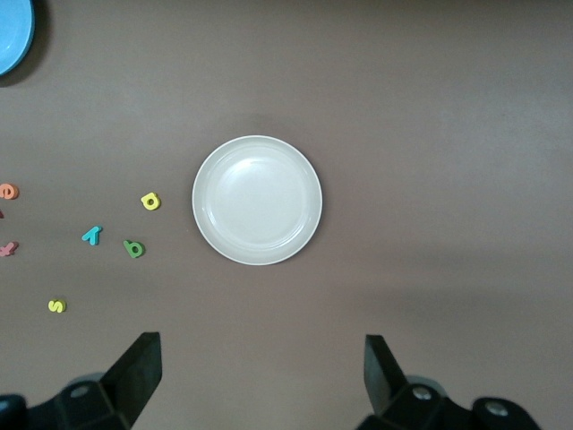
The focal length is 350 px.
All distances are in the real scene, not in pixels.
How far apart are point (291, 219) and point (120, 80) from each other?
0.344 meters

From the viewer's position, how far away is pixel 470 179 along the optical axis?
532 mm

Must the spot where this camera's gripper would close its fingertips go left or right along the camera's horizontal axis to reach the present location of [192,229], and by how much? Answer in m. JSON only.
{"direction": "left", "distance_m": 0.145}

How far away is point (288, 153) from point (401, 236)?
22.0cm

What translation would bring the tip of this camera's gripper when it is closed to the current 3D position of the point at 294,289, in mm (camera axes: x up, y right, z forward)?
(-60, 20, 405)

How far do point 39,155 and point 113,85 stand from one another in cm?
16.9

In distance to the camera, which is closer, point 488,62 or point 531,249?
point 488,62

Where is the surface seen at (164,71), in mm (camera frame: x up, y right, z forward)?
(224, -192, 531)

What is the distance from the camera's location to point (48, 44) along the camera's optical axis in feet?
1.749

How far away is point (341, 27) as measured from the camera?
1.675 feet

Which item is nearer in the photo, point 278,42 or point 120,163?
point 278,42

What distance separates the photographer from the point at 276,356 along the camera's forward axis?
586 mm

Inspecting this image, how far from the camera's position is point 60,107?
54.6 cm

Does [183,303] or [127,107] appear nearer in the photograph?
[127,107]

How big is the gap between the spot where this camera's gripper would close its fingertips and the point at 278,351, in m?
0.453

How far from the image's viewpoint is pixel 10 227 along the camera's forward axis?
0.577 metres

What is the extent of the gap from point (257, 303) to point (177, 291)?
0.135 meters

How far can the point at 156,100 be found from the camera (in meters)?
0.537

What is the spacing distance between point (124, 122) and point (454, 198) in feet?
1.745

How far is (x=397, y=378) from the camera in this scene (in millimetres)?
115

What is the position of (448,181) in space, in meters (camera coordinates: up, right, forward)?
(0.054, 0.248, 0.534)

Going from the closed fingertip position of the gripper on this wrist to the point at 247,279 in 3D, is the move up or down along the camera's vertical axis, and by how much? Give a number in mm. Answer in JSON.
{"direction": "down", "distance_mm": 43}

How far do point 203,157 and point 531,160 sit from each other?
50.5 cm

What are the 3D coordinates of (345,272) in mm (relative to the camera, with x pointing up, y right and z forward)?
(-91, 91, 560)

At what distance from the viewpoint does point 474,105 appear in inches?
20.36
